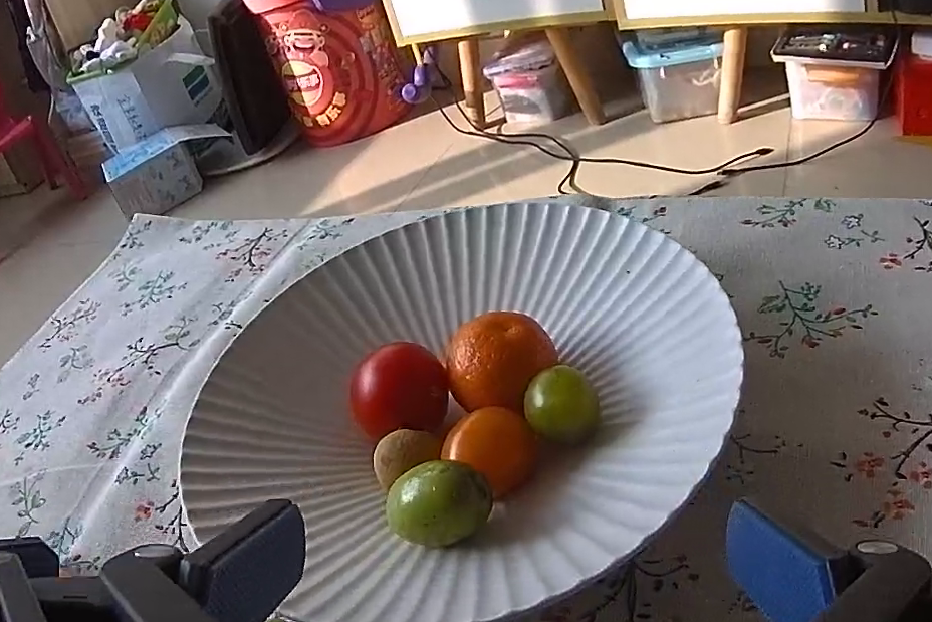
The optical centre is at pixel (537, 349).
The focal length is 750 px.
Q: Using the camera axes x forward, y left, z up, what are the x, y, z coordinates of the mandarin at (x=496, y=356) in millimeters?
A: (261, 6, -7)
